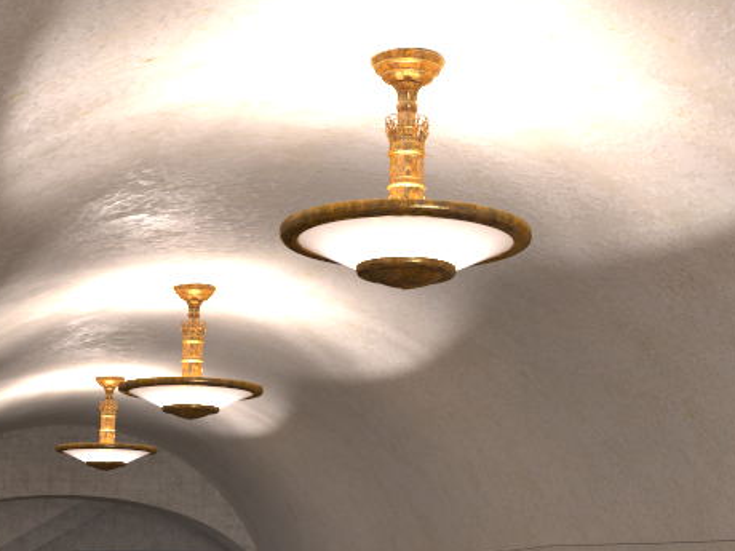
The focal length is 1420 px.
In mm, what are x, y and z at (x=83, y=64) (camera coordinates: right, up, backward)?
(-957, 715, -4988)

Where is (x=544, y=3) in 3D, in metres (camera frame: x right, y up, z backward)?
(0.65, 1.00, -5.25)

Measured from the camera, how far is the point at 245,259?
31.2 ft

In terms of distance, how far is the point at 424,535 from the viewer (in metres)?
13.1

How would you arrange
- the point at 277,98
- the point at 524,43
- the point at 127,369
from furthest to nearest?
the point at 127,369 > the point at 277,98 > the point at 524,43

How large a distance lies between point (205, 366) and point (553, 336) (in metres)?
5.68

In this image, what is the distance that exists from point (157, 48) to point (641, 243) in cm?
293

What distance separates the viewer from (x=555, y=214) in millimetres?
7292

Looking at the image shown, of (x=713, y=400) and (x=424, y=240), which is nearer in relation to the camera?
(x=424, y=240)

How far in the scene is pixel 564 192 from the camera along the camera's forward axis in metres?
7.00

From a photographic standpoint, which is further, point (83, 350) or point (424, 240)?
point (83, 350)

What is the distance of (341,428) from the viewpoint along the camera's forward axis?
1338cm

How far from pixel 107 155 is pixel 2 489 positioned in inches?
528

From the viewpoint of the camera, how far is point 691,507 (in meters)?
8.46

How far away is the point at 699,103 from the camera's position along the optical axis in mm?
5706

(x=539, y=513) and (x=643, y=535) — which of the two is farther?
(x=539, y=513)

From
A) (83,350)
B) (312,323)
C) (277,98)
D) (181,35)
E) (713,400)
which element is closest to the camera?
(181,35)

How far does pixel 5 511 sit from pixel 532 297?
13137 mm

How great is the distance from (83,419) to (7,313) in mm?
9232

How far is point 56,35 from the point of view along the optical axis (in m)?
4.55

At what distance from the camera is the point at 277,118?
6558mm

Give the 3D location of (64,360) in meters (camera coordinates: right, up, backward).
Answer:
(-2.75, -0.78, -13.30)

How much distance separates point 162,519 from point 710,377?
15.4 m
